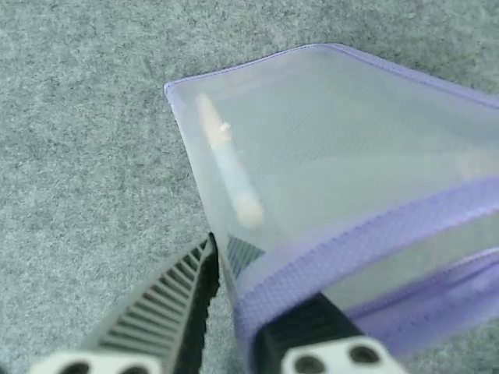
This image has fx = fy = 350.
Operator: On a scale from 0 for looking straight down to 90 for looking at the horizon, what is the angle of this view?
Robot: 2°.
